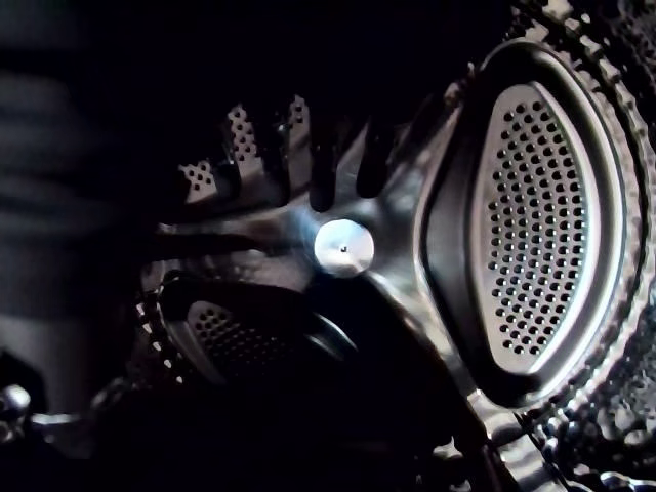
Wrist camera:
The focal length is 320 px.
point (52, 162) z-depth: 2.5 in
more distant of point (15, 294) / point (369, 235): Point (369, 235)
real distance point (40, 317) to point (369, 235): 5.6 in
point (88, 329) distance from viewpoint: 3.5 in
distance from camera to point (94, 397): 3.7 in
lens-to-point (280, 255) distance: 6.9 in
point (40, 317) distance from lens: 3.2 in
estimated 3D distance, point (52, 162) to point (94, 397): 2.6 in
